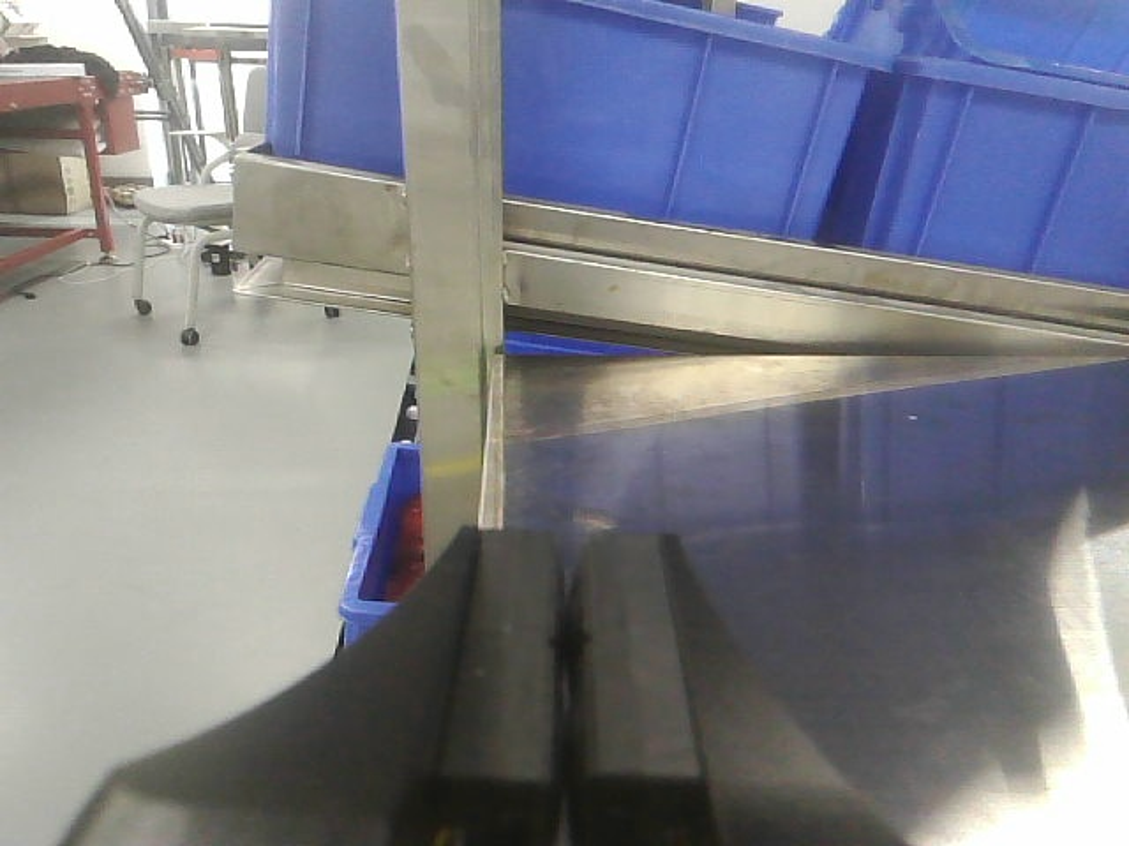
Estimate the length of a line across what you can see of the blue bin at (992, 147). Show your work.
True size ≈ 14.8 cm
Edge pixels: (975, 263), (1005, 70)
Apparent size = √((1005 − 975)² + (263 − 70)²) = 195 px
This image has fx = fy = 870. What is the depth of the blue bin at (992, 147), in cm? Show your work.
Distance = focal length × true size ÷ apparent size = 870 × 14.8 ÷ 195 = 66.0 cm
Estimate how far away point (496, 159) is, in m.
0.58
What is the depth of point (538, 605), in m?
0.10
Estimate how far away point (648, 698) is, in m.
0.08
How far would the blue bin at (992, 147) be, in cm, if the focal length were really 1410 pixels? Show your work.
Distance = focal length × true size ÷ apparent size = 1410 × 14.8 ÷ 195 = 107.0 cm
